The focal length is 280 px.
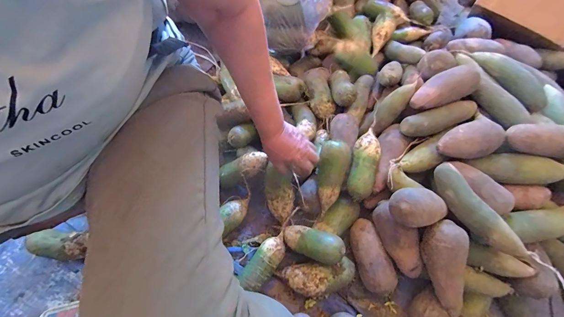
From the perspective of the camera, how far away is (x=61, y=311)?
0.512 m

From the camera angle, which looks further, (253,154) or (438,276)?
(253,154)

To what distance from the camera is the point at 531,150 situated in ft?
1.783

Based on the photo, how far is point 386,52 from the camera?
854mm

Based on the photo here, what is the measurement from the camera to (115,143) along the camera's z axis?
27.5 centimetres

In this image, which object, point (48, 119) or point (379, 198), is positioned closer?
point (48, 119)

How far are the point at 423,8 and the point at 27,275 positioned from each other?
1.232m

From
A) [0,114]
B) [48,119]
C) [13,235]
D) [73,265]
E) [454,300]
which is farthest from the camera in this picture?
[73,265]

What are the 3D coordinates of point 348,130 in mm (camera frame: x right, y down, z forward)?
(151, -64, 637)

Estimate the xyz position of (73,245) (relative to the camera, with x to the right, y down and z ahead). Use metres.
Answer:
(-0.404, 0.168, 0.543)

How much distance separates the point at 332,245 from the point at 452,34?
841 mm

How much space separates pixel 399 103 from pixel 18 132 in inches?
25.45

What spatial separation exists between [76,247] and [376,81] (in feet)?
2.626

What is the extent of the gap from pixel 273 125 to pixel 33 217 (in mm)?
315

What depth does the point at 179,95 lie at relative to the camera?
0.329 m

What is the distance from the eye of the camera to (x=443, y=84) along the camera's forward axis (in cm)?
58.9

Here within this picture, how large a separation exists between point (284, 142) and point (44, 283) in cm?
55.7

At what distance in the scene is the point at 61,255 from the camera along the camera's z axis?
53.9 cm

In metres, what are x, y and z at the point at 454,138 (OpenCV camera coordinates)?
(0.340, -0.040, 0.553)

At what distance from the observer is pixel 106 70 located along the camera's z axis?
19.6 cm

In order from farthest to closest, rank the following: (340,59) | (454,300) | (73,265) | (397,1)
(397,1) > (340,59) > (73,265) > (454,300)

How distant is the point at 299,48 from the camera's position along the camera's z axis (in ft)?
2.474
